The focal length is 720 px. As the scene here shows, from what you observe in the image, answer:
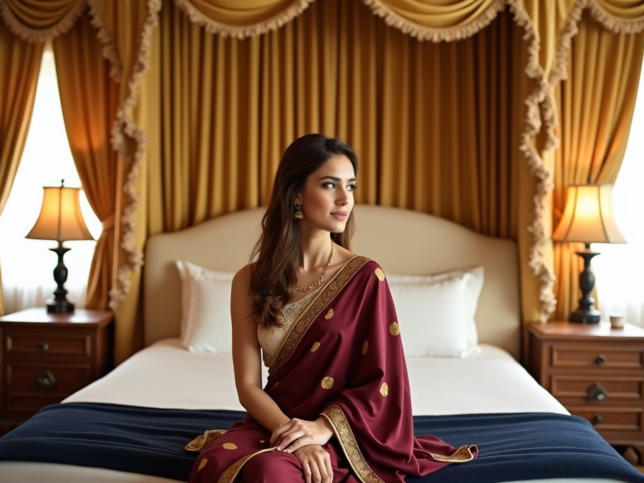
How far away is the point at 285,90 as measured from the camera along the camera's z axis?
156 inches

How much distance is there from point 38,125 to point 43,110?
3.6 inches

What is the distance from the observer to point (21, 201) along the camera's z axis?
415 centimetres

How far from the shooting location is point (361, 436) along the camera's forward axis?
1.96 m

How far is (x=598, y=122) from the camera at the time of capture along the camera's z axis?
12.5 ft

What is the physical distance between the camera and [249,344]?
217 centimetres

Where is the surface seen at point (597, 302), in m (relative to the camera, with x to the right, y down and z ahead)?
(1.47, 0.33, 3.86)

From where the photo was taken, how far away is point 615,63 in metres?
3.75

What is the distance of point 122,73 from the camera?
12.2 feet

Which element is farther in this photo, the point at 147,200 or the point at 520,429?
the point at 147,200

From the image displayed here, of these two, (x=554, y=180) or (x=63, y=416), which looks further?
(x=554, y=180)

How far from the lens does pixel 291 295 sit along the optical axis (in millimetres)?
2175

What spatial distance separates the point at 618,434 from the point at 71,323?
8.76 feet

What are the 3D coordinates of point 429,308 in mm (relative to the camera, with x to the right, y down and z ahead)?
(519, 321, 3468)

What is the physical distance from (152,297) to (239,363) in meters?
1.78

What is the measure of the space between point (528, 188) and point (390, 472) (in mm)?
2051

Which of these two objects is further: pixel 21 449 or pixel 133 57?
pixel 133 57

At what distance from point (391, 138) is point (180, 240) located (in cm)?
127

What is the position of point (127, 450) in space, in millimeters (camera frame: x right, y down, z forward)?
(-581, 623, 2148)

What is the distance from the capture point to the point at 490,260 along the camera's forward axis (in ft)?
12.3

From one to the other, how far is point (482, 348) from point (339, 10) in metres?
1.95
